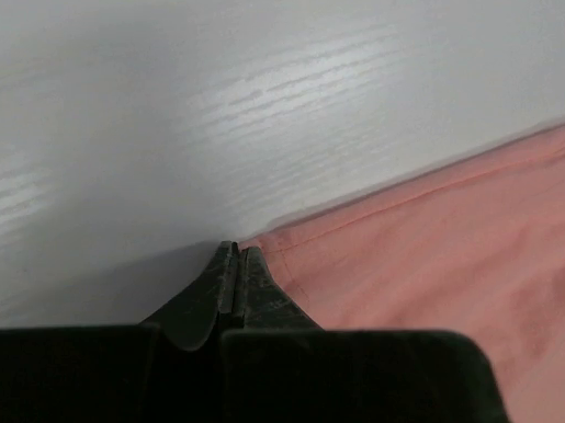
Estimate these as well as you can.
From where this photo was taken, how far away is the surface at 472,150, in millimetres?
192

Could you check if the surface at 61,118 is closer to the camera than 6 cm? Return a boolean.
False

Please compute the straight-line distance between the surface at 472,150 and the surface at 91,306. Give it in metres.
0.166

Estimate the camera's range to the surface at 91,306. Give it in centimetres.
13.4

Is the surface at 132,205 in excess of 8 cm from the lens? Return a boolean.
True

